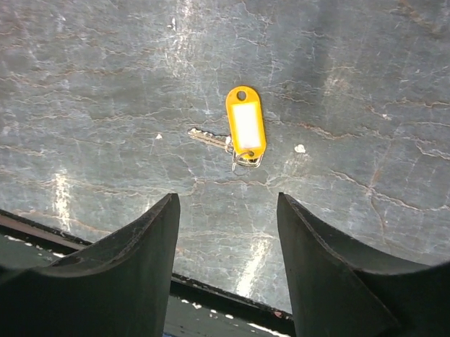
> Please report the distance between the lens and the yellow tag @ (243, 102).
19.7 cm, roughly.
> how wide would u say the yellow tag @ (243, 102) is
Maybe 2.1 cm.
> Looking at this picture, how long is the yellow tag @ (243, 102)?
4.9 cm or so.
